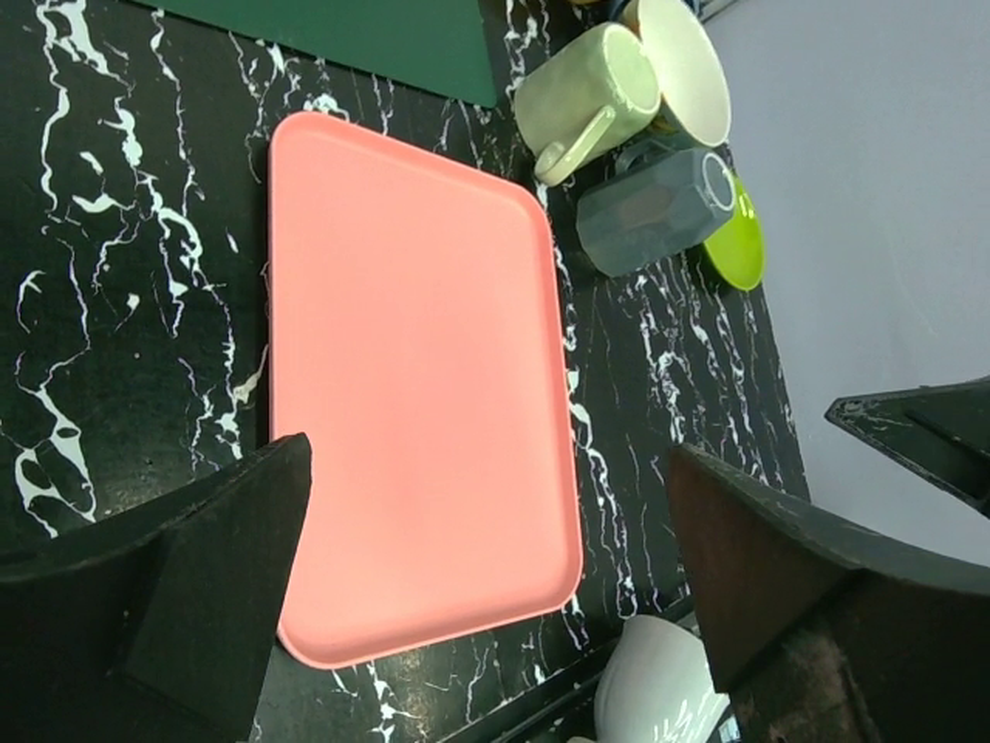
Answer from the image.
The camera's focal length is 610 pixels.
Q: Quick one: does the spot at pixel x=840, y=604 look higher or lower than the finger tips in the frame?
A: lower
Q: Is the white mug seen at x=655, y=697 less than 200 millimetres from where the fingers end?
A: no
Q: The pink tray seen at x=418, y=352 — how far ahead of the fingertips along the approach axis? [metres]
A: around 0.176 metres
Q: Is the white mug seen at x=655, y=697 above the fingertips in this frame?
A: no
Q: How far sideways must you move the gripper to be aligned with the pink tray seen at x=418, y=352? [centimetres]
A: 4.9 centimetres to the left
